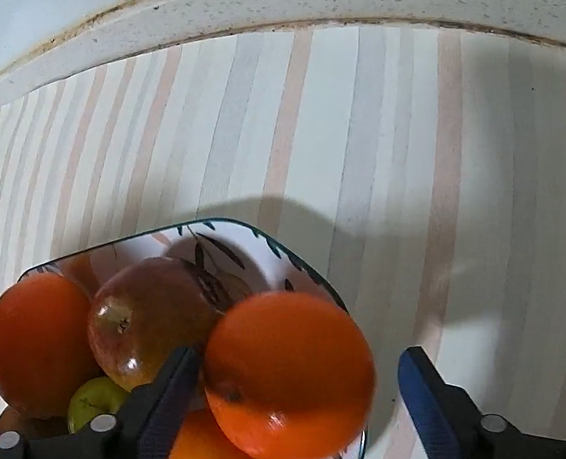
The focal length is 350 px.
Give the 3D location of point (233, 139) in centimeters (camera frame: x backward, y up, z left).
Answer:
(-19.3, 5.0, 2.8)

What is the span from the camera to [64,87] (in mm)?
269

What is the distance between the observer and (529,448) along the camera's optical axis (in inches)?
2.14

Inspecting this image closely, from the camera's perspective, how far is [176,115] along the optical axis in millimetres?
210

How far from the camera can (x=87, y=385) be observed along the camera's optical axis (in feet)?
0.454

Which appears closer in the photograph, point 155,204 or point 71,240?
point 155,204

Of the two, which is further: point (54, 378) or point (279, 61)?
point (279, 61)

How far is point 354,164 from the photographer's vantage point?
16.8 cm

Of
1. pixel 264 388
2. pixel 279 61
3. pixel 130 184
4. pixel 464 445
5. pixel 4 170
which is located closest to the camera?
pixel 464 445

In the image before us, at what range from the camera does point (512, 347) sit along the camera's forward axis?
129 millimetres

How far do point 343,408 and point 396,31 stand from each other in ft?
0.616

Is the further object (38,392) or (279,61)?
(279,61)

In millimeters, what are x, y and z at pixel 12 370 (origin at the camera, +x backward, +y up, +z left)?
(-130, -67, 139)

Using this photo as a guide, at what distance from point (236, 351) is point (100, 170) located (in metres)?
0.190

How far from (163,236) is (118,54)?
18.2cm

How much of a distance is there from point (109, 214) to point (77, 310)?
7.8 cm

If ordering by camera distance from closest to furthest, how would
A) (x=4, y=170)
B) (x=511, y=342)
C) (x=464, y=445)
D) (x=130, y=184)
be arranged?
(x=464, y=445) → (x=511, y=342) → (x=130, y=184) → (x=4, y=170)

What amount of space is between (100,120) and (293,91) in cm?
15.3

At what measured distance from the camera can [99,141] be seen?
0.234 m

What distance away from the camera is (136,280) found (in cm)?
12.7

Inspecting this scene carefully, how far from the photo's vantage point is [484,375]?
0.131m

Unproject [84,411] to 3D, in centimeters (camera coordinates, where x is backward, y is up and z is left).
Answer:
(-12.7, -8.0, 9.1)

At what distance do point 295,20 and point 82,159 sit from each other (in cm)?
18.2
